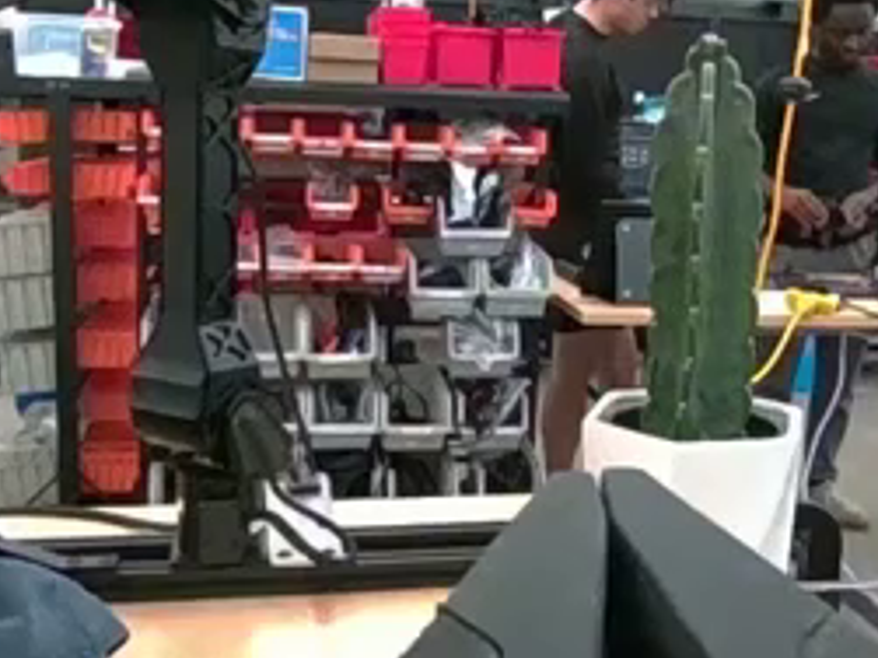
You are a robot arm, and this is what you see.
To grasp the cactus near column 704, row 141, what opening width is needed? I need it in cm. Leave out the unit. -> 6.3
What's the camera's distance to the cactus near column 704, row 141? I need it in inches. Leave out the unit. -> 26.5
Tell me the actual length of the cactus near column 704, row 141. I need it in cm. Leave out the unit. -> 24.3
